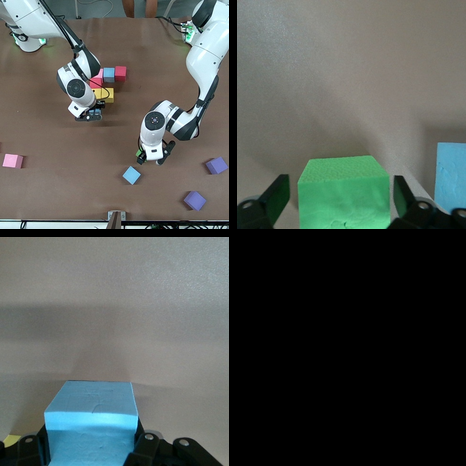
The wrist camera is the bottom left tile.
dist the surface at column 150, row 292 to the light blue block @ column 91, row 420: 10.6 centimetres.
dist the surface at column 144, row 403 to the surface at column 157, row 299: 9.6 centimetres.
dist the surface at column 40, row 301 to the surface at column 15, row 362: 6.1 centimetres.
